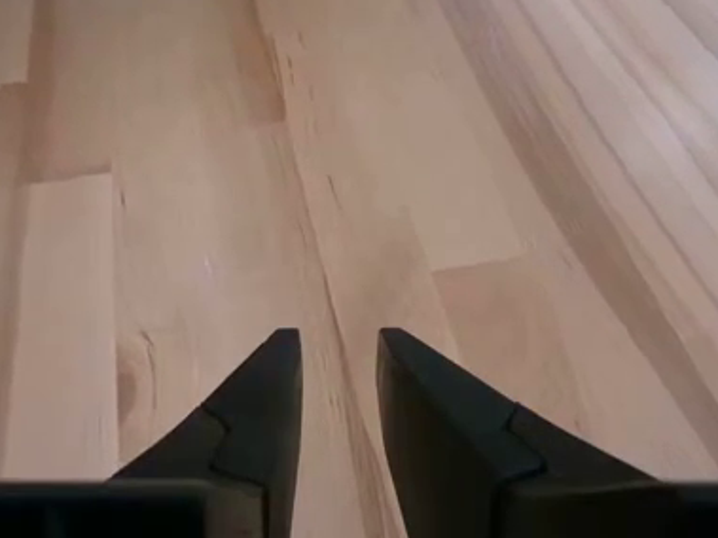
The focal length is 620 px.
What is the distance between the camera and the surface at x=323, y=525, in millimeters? Roughly 219mm from the viewpoint.
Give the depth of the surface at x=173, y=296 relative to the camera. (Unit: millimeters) 262mm, roughly.
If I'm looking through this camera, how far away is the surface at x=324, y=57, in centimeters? It's about 35.7cm away.
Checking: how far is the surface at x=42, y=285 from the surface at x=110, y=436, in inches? 3.1in
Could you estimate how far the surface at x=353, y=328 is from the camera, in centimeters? Close to 26.2cm.
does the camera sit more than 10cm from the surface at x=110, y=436 Yes
